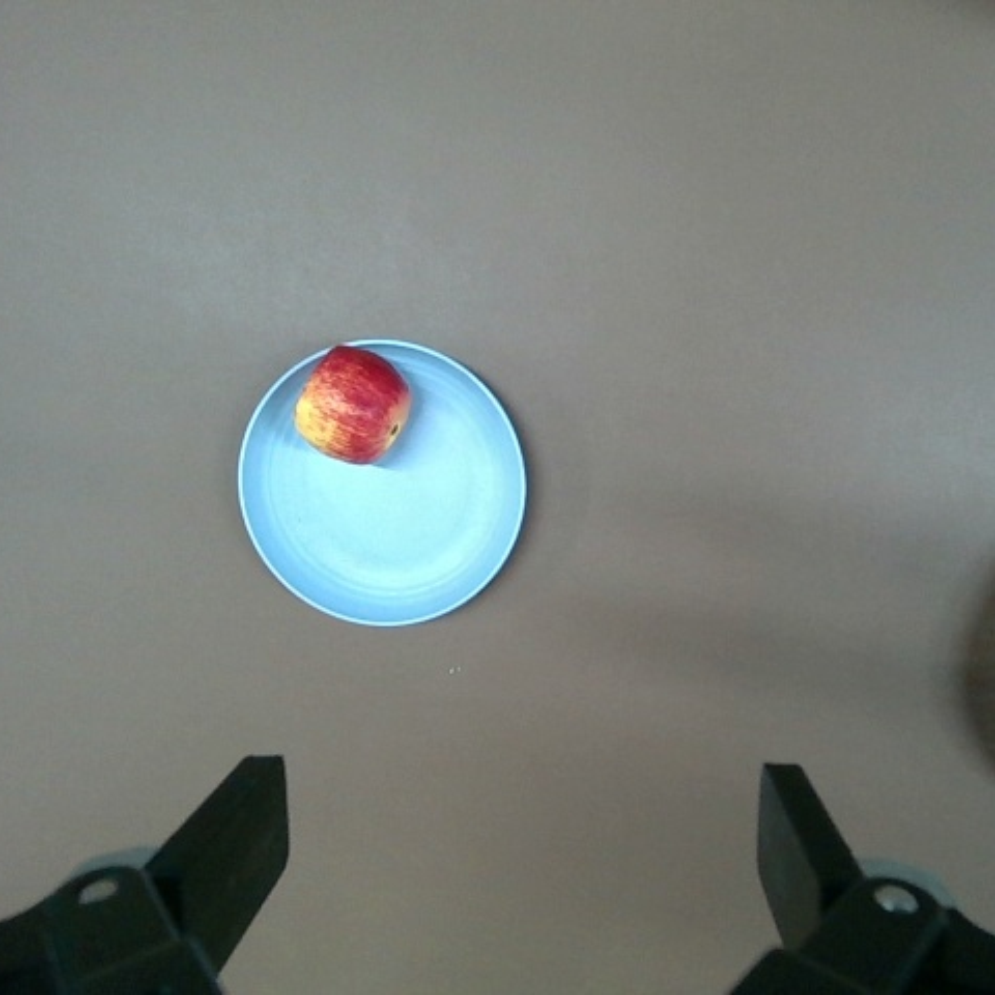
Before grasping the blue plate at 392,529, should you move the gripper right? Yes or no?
No
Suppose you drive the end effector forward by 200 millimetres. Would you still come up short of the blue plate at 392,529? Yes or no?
Yes
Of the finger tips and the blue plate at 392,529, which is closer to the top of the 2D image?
The blue plate at 392,529
